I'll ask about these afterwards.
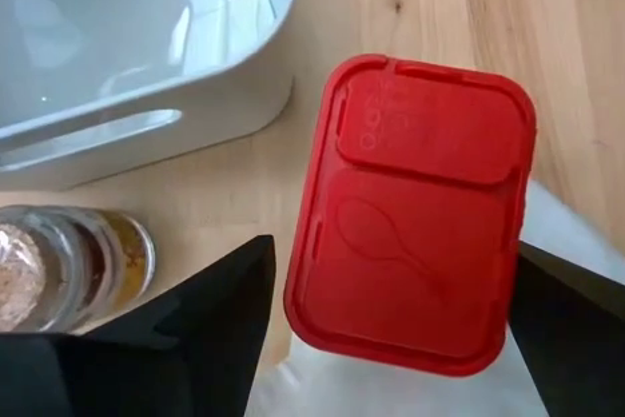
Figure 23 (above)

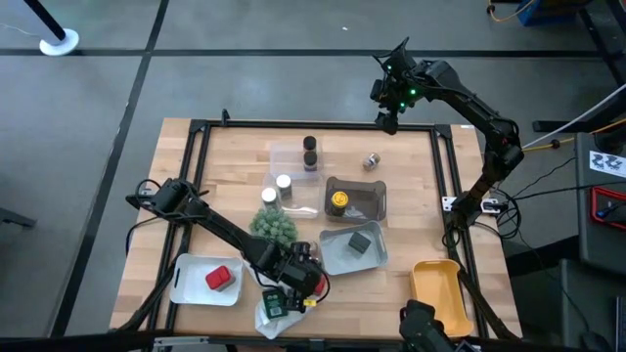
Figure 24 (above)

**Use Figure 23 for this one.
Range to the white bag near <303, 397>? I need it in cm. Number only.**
13

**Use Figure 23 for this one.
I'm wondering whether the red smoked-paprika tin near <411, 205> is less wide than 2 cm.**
no

